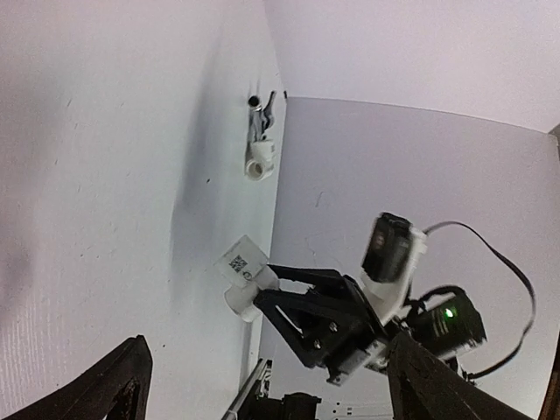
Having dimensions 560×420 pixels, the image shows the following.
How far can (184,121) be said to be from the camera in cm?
23.6

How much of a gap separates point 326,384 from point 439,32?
880mm

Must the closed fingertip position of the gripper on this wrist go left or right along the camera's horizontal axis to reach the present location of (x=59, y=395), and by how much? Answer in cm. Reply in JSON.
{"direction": "left", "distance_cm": 5.2}

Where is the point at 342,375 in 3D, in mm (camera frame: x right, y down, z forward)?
(57, 139, 211)

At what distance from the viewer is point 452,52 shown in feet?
1.746

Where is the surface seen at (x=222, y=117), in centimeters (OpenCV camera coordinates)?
(-5.7, -9.8, 32.3)

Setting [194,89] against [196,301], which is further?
[196,301]

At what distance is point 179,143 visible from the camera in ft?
0.765

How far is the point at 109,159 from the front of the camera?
0.490 feet

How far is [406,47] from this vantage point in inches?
22.09

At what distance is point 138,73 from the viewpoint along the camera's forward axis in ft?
0.535

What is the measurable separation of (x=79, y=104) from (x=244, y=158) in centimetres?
31.9

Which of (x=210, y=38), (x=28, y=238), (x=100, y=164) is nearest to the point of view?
(x=28, y=238)

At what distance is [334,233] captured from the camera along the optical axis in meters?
0.760

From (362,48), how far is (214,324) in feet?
2.061

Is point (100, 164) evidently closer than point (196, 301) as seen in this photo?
Yes

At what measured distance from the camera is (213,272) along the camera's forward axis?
1.120ft

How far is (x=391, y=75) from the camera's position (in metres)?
0.673

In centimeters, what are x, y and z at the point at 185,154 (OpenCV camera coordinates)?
(-7.5, -4.3, 24.5)

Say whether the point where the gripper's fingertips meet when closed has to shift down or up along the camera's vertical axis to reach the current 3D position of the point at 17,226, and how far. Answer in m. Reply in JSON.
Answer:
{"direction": "up", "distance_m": 0.043}

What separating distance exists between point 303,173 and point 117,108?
0.674m

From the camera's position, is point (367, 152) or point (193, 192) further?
point (367, 152)

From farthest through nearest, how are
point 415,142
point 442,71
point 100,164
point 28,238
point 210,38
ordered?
point 415,142 > point 442,71 > point 210,38 > point 100,164 > point 28,238

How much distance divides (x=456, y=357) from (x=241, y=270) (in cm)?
21.4

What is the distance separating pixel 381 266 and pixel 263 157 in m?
0.265

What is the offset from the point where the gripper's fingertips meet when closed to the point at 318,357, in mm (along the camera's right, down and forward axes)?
(36, 71, 123)

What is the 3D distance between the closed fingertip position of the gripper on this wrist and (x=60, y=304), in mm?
106
